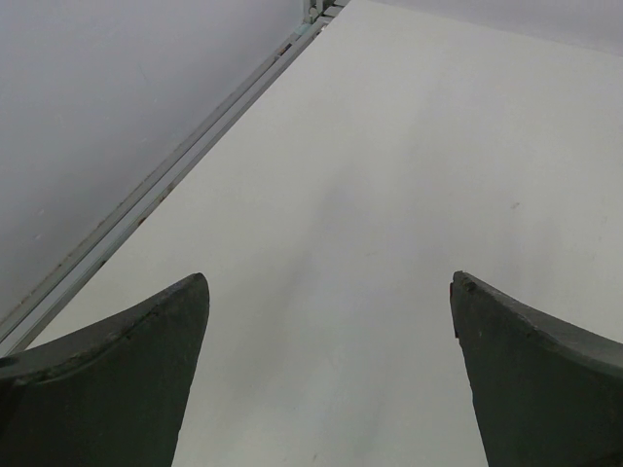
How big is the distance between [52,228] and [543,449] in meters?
0.337

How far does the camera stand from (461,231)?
0.293 metres

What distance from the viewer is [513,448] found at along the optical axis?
0.097 metres

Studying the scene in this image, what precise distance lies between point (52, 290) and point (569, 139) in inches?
16.81

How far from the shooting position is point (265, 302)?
0.878 feet

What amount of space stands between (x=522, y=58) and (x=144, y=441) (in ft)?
1.534

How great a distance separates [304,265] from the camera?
0.283m

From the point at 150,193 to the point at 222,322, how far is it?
159mm

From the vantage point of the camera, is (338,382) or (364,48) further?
(364,48)

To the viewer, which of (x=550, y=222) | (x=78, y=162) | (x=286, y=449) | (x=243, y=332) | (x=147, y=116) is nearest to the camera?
(x=286, y=449)

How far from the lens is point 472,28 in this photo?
0.453 m

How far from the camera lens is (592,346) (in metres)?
0.079

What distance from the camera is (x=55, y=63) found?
0.279 metres

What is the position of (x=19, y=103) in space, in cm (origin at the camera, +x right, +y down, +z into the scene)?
(-18.1, -8.1, 26.7)

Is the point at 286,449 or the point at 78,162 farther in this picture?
the point at 78,162

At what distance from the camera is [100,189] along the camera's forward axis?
0.344 m

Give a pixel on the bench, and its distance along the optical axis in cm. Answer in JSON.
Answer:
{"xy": [502, 146], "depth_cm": 34.2}

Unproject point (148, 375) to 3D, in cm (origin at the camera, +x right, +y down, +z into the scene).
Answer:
(-3.8, 3.3, 10.0)
